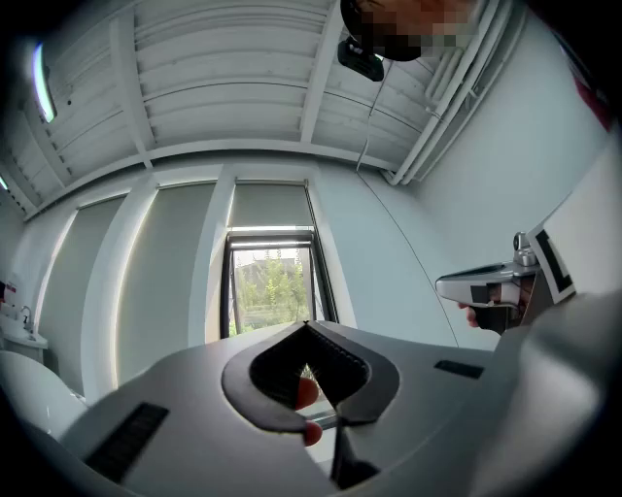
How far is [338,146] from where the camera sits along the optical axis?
1464mm

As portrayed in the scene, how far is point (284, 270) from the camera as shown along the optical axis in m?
1.258

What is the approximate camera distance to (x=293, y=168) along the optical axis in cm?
137.5

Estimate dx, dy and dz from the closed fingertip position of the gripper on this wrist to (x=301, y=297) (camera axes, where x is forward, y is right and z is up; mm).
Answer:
(1155, -81, -386)

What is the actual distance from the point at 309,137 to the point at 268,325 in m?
1.780

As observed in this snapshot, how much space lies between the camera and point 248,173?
1309 mm

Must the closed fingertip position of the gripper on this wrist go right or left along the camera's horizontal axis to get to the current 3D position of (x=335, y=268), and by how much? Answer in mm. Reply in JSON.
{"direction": "right", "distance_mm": 165}

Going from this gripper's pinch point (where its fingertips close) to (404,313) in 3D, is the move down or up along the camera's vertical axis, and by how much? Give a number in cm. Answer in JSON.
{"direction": "down", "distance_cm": 36.3}

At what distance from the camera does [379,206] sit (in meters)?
1.329

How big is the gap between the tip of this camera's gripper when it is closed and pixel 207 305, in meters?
0.755

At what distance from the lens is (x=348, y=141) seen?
4.680 feet

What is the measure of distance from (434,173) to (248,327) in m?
2.756

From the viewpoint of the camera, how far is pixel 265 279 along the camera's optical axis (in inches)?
47.37

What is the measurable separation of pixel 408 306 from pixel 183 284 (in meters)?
1.501

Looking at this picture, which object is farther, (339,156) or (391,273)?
(339,156)

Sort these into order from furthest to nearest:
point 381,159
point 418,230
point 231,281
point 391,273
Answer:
1. point 381,159
2. point 418,230
3. point 231,281
4. point 391,273

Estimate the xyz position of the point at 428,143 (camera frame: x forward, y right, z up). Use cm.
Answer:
(123.3, 139.8, 124.9)

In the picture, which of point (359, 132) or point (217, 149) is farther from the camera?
point (359, 132)

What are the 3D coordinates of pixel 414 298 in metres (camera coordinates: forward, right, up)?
(0.875, 0.733, -0.354)

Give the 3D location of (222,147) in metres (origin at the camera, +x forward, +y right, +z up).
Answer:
(1.110, -0.835, 0.966)

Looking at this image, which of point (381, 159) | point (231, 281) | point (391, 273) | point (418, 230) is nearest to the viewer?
point (391, 273)

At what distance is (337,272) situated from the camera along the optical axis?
0.935 meters

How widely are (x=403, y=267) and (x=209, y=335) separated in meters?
1.297

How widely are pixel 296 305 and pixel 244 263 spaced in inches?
22.81

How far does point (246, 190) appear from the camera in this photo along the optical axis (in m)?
1.327

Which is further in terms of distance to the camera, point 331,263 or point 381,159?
point 381,159

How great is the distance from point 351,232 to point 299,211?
54.0cm
